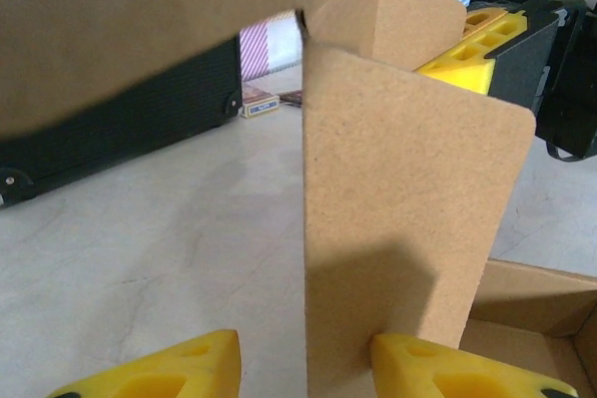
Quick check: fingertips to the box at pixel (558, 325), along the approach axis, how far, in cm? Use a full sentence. In the gripper's forward direction, the gap from the tips to the box at pixel (558, 325) measures 11.7 cm.
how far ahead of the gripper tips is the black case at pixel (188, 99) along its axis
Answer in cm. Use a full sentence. The axial distance from the jaws to the black case at pixel (188, 99) is 38.1 cm.
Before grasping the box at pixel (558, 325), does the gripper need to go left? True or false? false
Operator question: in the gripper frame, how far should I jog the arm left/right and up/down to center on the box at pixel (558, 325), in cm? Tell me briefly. Shift 15.8 cm to the right and 10.2 cm down.
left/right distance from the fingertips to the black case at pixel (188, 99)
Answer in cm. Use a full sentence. The left-right offset of the black case at pixel (188, 99) with respect to the end effector is 13.1 cm to the left.
